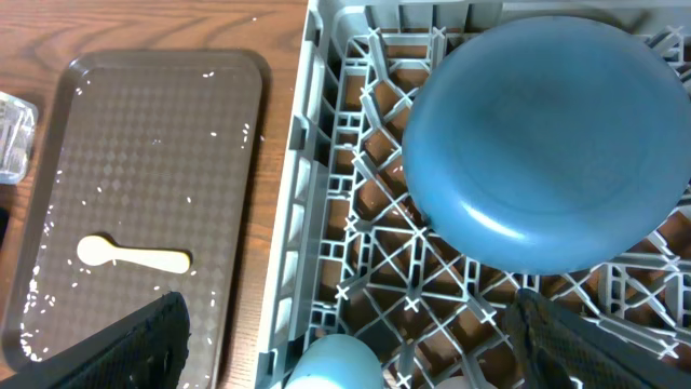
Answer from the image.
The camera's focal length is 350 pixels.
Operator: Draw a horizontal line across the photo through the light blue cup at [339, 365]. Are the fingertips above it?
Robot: Yes
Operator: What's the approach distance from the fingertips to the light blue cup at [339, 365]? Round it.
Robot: Around 0.10 meters
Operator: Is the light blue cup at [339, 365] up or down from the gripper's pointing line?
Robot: Down
